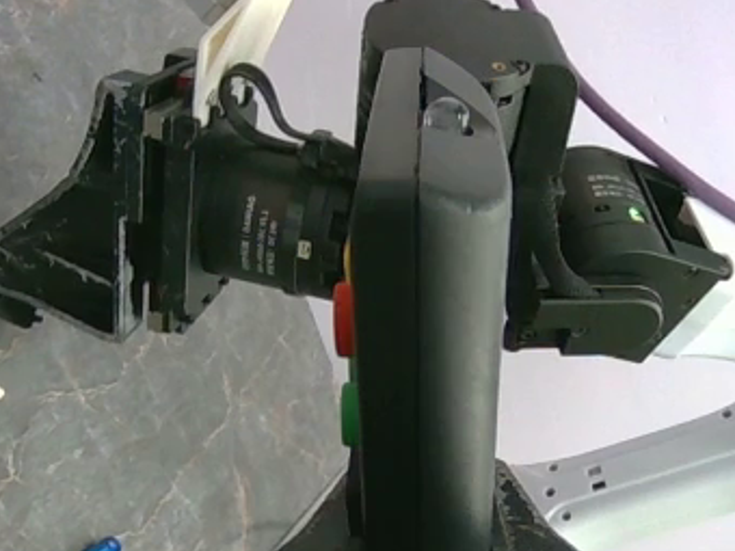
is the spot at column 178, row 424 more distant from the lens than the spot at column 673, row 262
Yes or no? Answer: Yes.
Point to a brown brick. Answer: I can't answer that: there isn't a brown brick in the photo.
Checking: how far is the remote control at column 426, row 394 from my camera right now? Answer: Roughly 8.2 cm.
